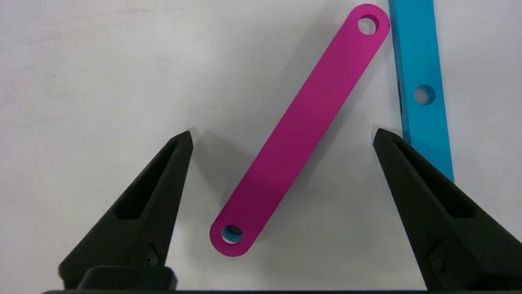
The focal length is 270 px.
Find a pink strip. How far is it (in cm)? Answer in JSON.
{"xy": [299, 130], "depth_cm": 11.7}
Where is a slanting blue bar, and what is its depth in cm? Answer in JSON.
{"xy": [414, 30], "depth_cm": 12.5}
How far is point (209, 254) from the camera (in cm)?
12.9
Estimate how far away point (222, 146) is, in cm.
13.2
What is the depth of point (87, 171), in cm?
13.2
